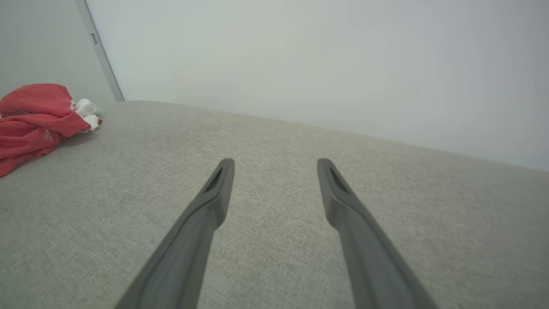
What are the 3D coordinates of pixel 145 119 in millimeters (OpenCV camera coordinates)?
(-242, -62, 388)

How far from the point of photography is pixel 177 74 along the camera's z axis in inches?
25.92

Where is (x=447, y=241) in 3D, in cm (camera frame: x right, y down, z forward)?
(12.9, 6.6, 14.9)

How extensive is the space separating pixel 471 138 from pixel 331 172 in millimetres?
442

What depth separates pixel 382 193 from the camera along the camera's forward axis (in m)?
0.195

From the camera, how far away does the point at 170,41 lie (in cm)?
60.8

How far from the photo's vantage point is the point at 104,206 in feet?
0.631

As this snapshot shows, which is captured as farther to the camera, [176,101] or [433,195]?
[176,101]

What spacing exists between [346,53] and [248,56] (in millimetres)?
234

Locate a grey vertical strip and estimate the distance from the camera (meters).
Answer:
(101, 56), 0.780 meters

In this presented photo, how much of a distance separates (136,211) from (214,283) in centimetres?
10.6

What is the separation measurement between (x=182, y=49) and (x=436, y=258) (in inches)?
27.66

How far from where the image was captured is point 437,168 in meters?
0.232

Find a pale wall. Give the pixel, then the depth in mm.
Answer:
(321, 59), 436 mm

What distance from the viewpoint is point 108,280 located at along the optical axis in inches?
5.35

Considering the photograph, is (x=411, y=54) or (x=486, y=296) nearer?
(x=486, y=296)

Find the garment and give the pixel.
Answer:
(34, 120)

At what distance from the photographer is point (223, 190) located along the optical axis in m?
0.086

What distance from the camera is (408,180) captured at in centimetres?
21.1
